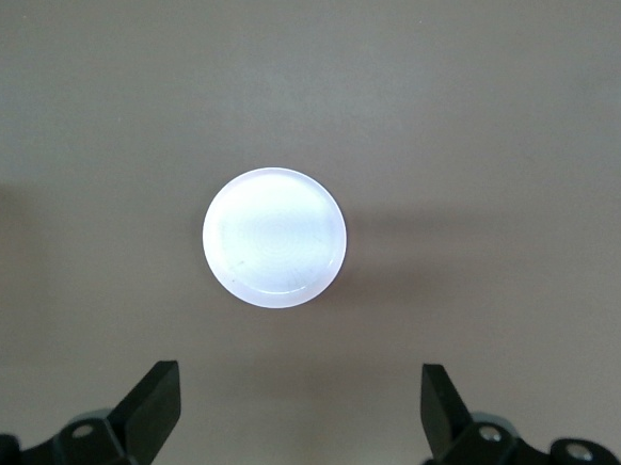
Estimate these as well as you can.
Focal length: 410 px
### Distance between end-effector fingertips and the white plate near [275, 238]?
Distance from the fingertips to the white plate near [275, 238]: 15.4 in.

